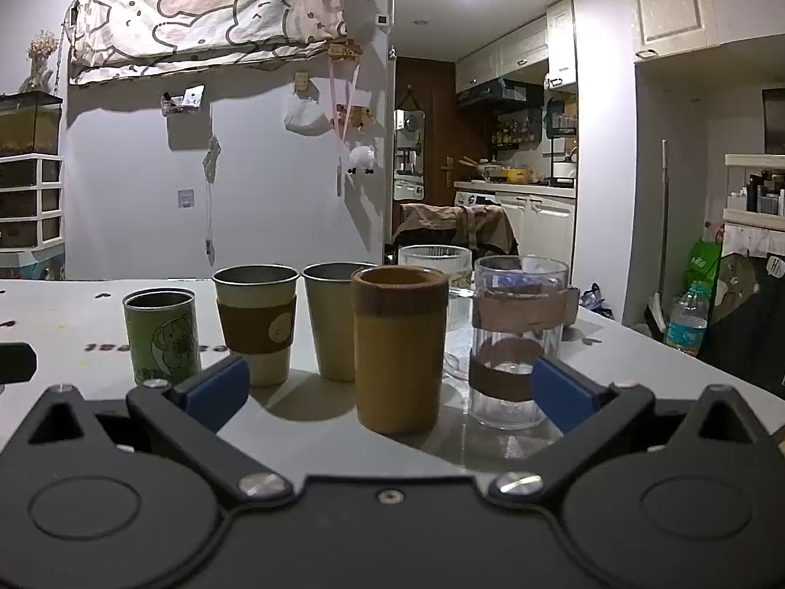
Estimate the physical length of the mustard cup from the picture. Roughly is fine.
13 cm
Could you tell me the width of the mustard cup? Roughly is fine.
7 cm
